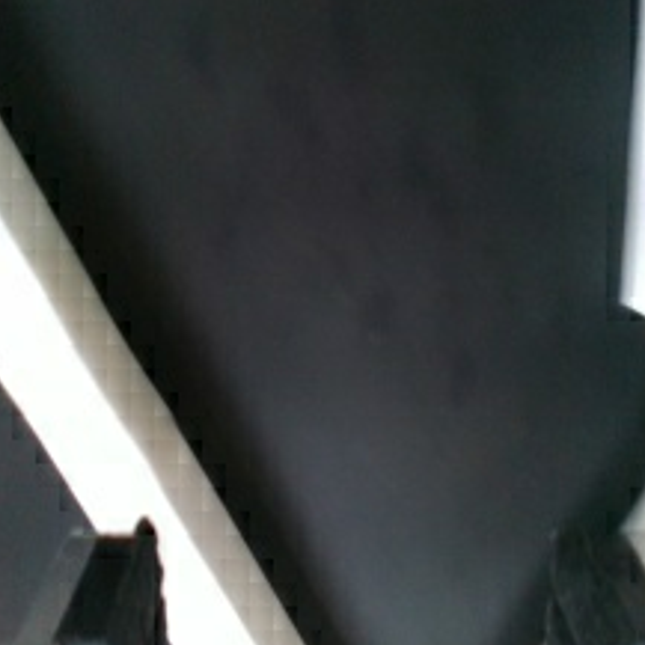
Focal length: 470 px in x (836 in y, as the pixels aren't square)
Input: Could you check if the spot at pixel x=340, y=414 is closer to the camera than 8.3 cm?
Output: No
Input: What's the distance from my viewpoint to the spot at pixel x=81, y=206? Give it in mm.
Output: 169 mm
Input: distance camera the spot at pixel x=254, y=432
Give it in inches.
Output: 7.2 in
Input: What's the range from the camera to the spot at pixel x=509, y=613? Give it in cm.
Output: 20.3 cm
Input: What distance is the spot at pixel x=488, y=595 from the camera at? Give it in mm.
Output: 201 mm
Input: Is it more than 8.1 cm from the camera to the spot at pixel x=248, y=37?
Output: Yes
